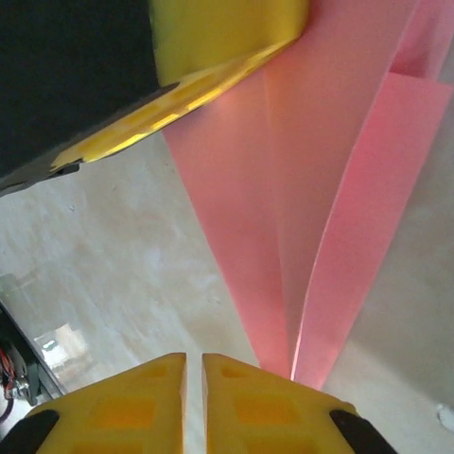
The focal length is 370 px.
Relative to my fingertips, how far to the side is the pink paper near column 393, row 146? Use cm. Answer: 4.2 centimetres to the right
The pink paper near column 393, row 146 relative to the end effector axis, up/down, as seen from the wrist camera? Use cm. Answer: 5.5 centimetres up
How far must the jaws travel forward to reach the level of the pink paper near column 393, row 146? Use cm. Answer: 0.9 centimetres
